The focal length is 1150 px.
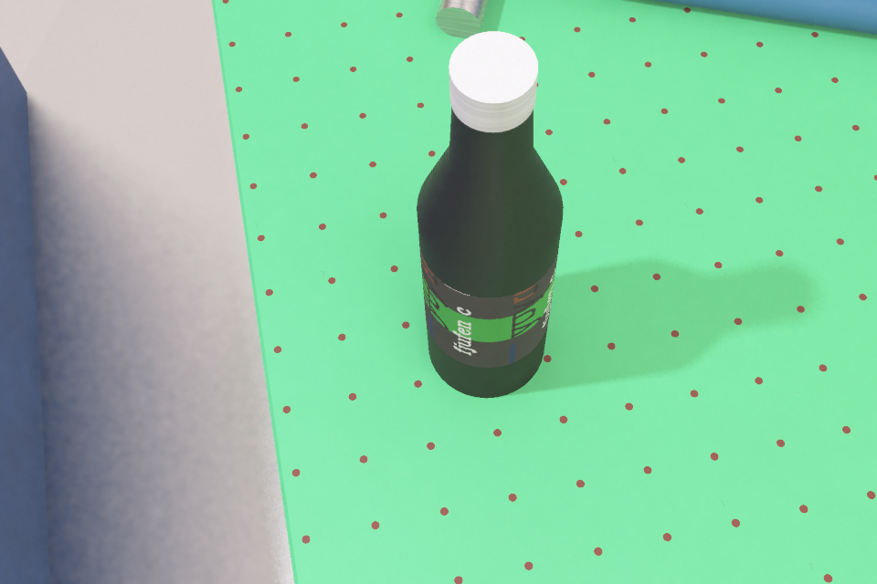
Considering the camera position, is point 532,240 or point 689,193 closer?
point 532,240

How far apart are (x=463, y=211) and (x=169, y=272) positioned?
37.05 inches

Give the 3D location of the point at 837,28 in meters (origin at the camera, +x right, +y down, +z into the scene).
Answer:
(0.233, -0.154, 0.671)

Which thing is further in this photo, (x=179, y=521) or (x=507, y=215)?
(x=179, y=521)

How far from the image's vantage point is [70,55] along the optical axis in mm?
1467

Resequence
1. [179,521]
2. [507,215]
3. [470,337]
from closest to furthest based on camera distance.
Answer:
1. [507,215]
2. [470,337]
3. [179,521]

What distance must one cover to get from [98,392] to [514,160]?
3.111 ft

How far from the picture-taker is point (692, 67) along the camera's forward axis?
66.8 cm

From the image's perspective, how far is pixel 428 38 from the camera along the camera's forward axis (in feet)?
2.238

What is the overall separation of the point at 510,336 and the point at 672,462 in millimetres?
115

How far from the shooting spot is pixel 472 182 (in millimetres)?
426

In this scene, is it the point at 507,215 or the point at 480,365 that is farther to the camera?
the point at 480,365

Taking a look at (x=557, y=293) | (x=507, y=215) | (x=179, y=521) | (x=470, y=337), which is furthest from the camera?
(x=179, y=521)

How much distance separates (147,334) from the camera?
128.9 cm

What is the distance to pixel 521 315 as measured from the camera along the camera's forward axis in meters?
0.500

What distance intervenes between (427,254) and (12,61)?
1163 mm

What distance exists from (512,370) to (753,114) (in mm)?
222

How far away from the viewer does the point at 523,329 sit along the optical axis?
1.692 ft

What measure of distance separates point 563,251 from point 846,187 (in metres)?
0.161

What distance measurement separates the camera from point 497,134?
1.303 feet

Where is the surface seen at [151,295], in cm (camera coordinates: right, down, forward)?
(-32.8, 0.4, 131.1)

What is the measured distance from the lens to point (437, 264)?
47.0 centimetres

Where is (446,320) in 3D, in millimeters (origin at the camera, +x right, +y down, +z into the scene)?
(3, 13, 513)
